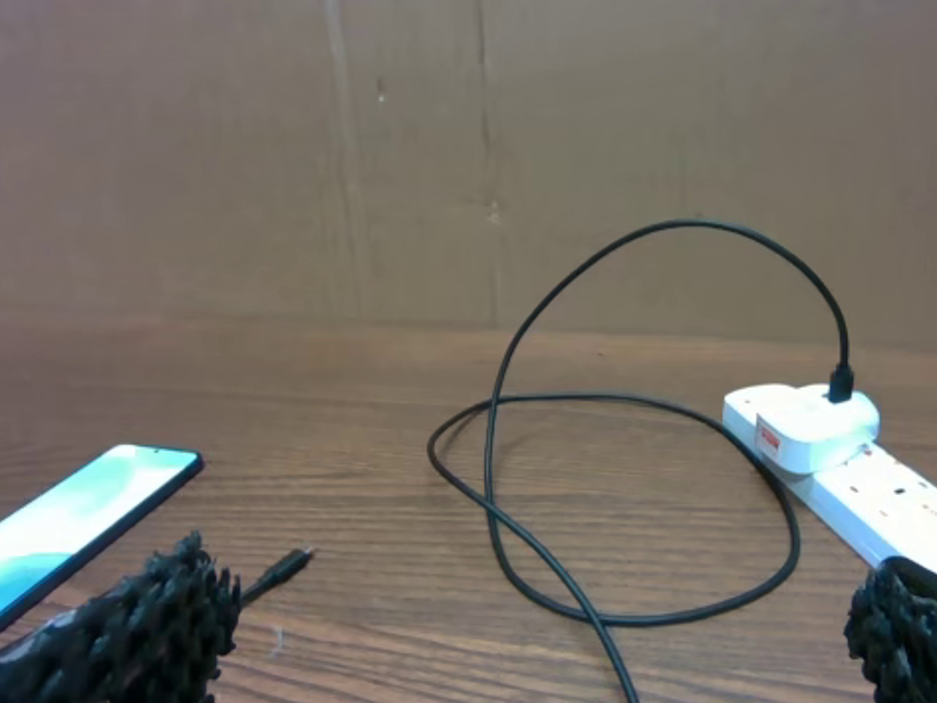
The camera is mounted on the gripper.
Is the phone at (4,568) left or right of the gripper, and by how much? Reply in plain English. With respect to the gripper tips, the lateral displacement of the phone at (4,568) is 30.5 cm left.
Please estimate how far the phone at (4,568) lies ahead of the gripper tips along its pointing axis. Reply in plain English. The approach-axis offset between the TCP and the phone at (4,568) is 19.6 cm.
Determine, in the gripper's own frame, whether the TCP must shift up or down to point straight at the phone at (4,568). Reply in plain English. In the gripper's own frame, pointing straight at the phone at (4,568) requires the gripper to move down.
